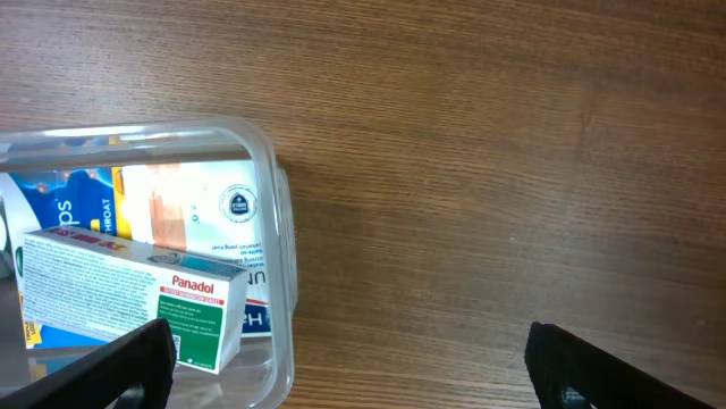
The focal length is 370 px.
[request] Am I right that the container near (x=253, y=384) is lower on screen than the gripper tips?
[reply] Yes
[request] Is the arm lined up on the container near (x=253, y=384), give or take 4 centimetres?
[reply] No
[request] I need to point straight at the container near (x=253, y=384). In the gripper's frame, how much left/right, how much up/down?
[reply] 5.1 centimetres to the left; 8.2 centimetres down
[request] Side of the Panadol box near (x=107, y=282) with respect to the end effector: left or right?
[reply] Left
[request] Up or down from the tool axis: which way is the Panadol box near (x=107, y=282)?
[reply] Down
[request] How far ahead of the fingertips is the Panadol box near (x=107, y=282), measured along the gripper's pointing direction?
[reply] 8.0 centimetres
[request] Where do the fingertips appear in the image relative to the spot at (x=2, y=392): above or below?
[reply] Above
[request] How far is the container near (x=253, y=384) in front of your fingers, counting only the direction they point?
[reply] 5.2 centimetres
